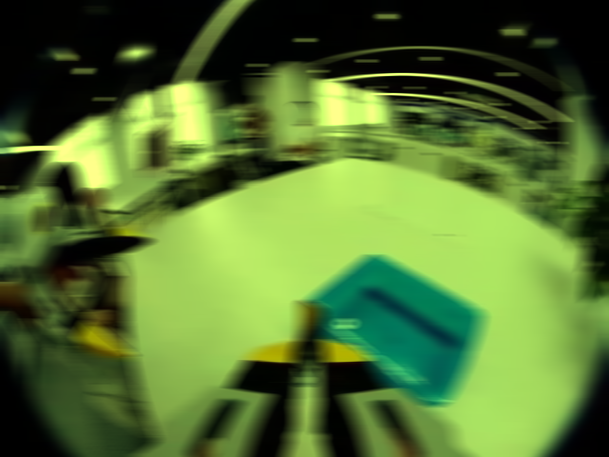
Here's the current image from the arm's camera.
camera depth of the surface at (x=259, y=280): 30.9 centimeters
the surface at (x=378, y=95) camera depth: 467.2 centimeters
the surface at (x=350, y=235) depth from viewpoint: 39.6 centimeters
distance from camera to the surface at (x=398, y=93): 429.2 centimeters
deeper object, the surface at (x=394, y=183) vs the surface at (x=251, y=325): The surface at (x=394, y=183)
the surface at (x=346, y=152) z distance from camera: 274.6 centimeters
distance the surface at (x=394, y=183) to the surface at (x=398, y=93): 603.3 centimeters
